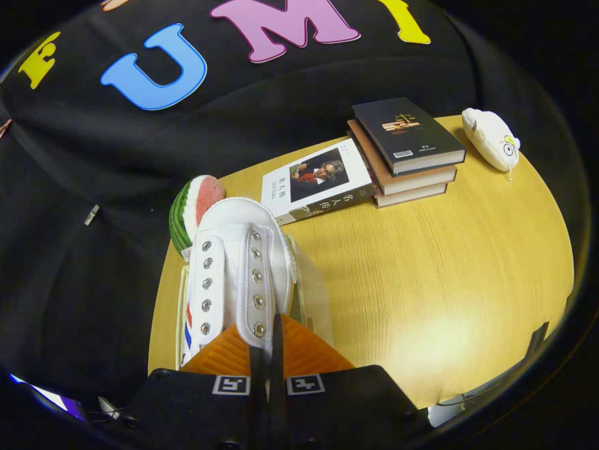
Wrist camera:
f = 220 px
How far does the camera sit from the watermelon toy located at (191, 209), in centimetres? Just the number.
49.6
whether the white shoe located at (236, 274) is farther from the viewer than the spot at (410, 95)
no
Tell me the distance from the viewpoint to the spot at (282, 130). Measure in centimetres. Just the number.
68.6
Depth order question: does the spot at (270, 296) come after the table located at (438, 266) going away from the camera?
no
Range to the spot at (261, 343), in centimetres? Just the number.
10.7
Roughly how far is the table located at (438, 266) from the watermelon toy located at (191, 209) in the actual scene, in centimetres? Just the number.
55.6
